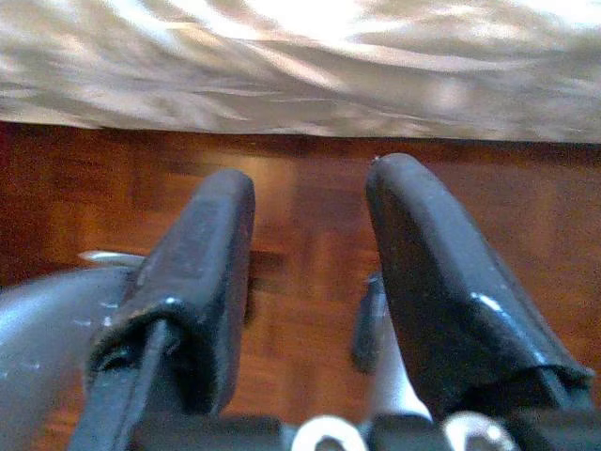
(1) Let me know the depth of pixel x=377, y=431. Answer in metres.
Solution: 0.050 m
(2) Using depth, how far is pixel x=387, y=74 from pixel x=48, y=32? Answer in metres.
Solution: 0.289 m
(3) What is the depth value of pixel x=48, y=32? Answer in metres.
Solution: 0.309 m
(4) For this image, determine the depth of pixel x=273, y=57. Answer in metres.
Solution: 0.312 m
